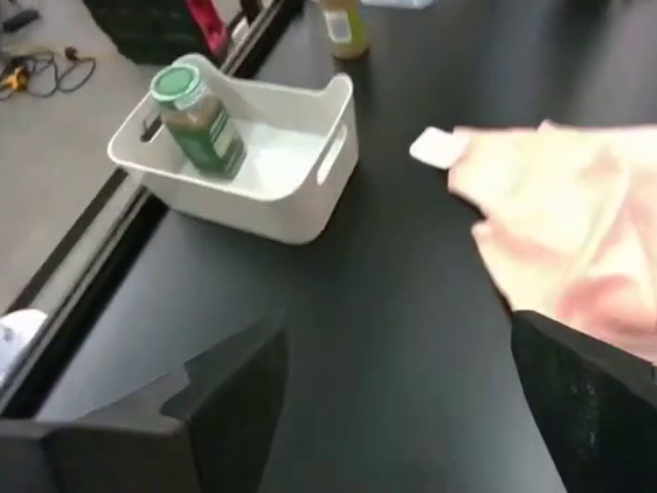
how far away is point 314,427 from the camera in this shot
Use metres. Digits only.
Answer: 0.322
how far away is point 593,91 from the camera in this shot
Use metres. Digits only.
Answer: 0.414
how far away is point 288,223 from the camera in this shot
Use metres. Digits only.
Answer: 0.369
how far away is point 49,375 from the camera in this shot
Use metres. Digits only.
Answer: 0.392
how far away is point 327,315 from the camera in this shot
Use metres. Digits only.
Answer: 0.363
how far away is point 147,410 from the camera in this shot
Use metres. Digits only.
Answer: 0.062
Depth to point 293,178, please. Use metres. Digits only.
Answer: 0.441
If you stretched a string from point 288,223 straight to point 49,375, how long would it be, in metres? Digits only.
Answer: 0.242
